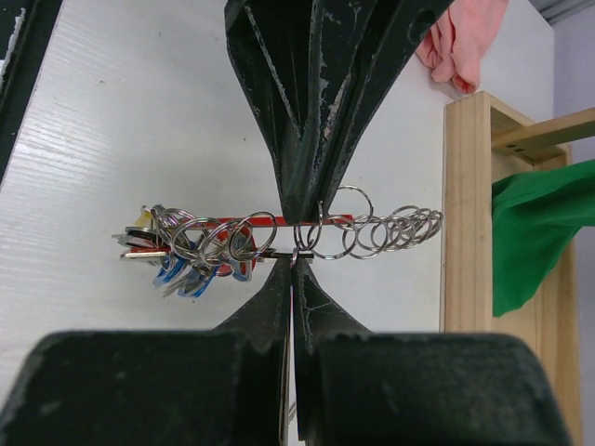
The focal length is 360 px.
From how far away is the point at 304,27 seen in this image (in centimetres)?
11.5

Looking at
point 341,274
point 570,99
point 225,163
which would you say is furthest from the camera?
point 570,99

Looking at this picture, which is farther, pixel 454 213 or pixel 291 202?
pixel 454 213

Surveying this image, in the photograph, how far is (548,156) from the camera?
1.725 feet

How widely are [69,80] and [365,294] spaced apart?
0.291 metres

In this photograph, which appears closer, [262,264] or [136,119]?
[136,119]

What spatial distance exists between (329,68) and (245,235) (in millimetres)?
75

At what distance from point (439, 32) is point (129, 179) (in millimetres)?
367

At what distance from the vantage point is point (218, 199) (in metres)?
0.276

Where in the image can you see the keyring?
(265,221)

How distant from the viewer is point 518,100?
1.846ft

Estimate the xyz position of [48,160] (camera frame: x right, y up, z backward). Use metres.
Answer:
(-0.151, 0.039, -0.218)

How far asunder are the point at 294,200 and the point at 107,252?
0.156 m

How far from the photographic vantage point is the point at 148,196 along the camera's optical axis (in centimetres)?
24.8

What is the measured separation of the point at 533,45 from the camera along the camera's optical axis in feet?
2.005

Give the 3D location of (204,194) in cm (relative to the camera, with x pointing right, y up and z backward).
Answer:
(-6.9, 2.2, -27.0)

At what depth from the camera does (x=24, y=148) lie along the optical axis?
0.212 m

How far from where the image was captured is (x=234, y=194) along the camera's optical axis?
28.3cm
